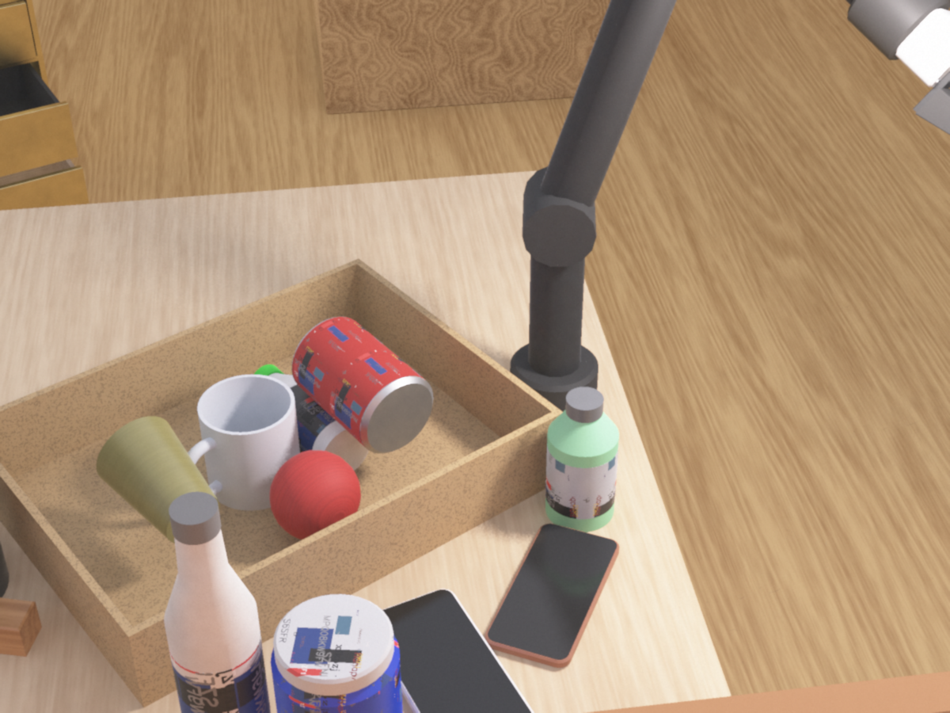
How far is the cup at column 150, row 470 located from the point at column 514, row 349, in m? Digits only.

0.42

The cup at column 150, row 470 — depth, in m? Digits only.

1.14

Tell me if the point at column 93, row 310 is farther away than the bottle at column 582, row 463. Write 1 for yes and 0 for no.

1

